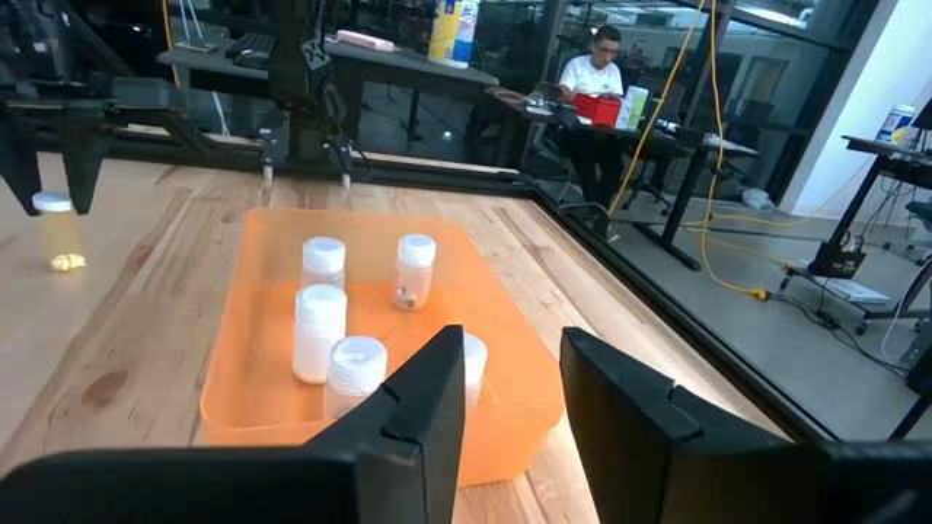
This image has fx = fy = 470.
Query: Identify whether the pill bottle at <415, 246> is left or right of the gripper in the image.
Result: left
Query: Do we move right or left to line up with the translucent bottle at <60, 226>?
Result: left
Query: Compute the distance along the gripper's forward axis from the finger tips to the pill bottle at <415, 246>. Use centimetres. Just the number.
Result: 28.6
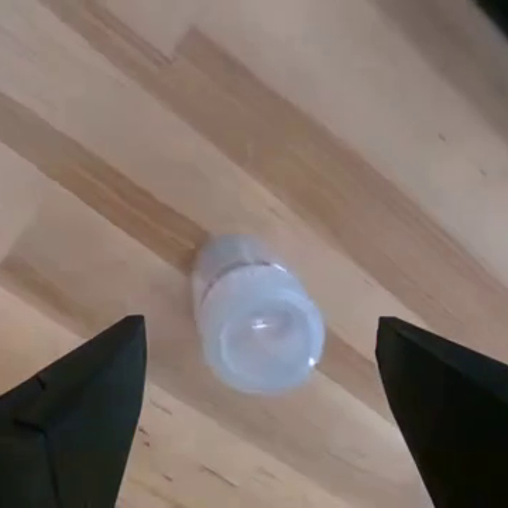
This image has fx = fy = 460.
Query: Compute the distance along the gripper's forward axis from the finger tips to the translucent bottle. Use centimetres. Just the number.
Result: 1.0
